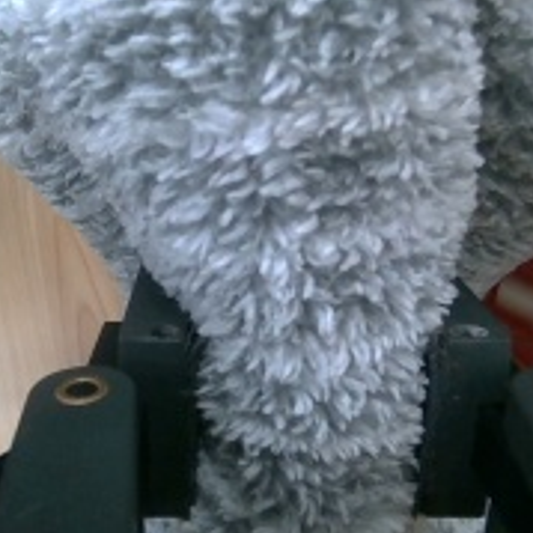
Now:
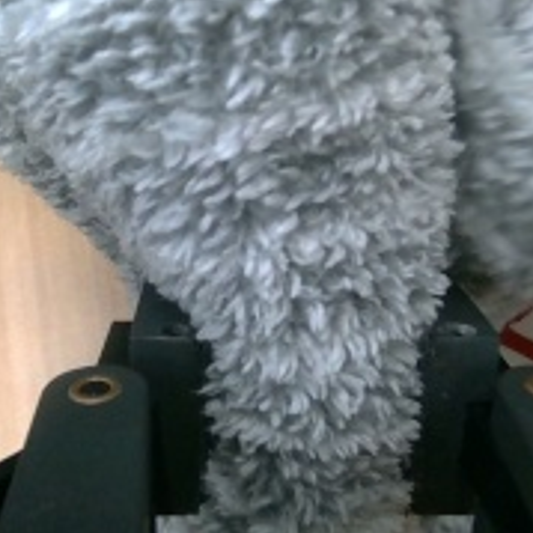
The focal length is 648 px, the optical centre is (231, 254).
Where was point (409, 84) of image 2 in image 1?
moved
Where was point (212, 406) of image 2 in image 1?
moved
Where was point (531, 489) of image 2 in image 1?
on the gripper
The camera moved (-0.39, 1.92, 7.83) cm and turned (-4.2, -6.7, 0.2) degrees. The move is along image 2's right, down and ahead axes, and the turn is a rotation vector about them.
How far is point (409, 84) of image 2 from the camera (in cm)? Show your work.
Match in image 1: it moved, so can't triangulate
Estimated depth ≈ 7.1 cm
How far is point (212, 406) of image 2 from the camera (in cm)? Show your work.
Match in image 1: it moved, so can't triangulate
Estimated depth ≈ 8.1 cm
